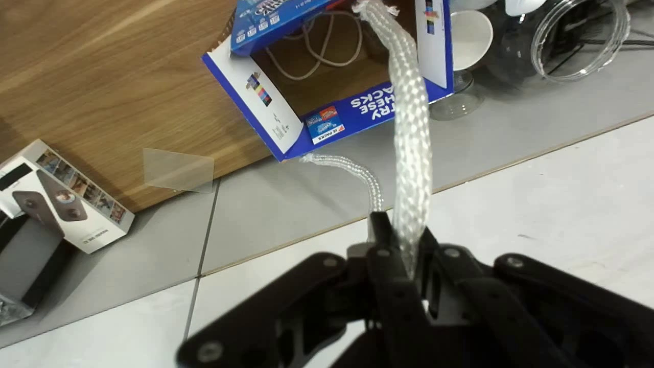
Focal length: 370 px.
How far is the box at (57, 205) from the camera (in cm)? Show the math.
Real size ≈ 12.5 cm
Opposite edges: (43, 224), (83, 174)
Size in the image = √((83 − 43)² + (224 − 174)²) = 64 px
Distance from the camera = focal length × real size ÷ size in the image = 370 × 12.5 ÷ 64 = 72.3 cm
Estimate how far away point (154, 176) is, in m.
0.766
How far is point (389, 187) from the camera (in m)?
0.595
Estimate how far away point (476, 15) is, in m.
0.517
